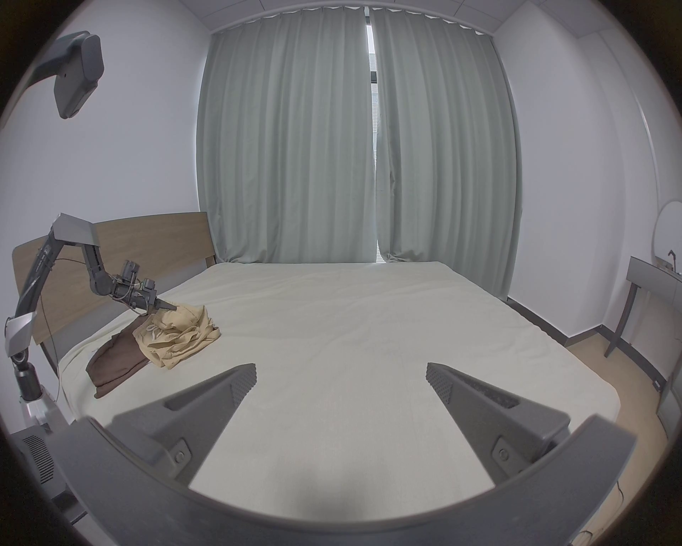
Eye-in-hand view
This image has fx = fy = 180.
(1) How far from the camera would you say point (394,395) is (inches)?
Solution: 13.6 in from the camera.
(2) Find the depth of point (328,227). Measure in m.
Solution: Depth: 1.418 m.
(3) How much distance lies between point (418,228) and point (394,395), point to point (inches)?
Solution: About 50.0 in apart.
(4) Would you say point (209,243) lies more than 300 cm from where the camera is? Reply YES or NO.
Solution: NO.
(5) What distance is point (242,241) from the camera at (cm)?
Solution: 143.3 cm.
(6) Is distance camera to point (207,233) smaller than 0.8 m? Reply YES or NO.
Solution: NO.
